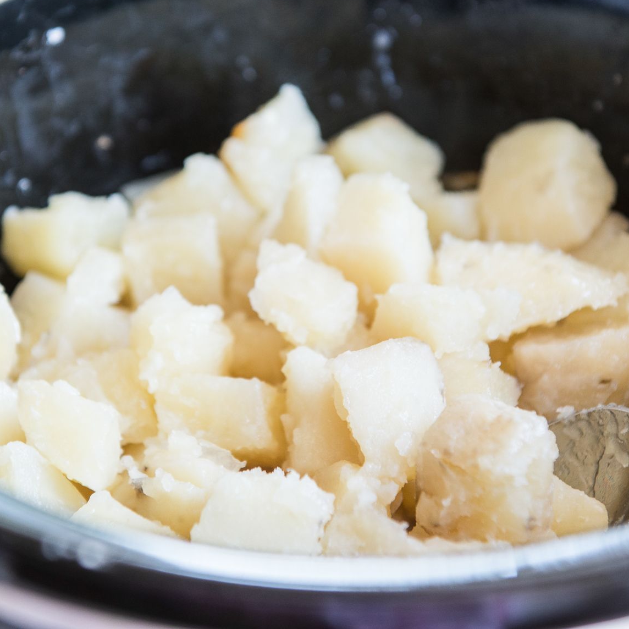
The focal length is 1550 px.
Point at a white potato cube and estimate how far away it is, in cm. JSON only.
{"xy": [525, 283], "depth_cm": 38.3}
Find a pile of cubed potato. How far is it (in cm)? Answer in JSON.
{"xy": [312, 343], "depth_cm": 37.3}
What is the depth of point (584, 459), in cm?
36.4
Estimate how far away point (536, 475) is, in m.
0.32
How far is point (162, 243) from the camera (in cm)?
40.3
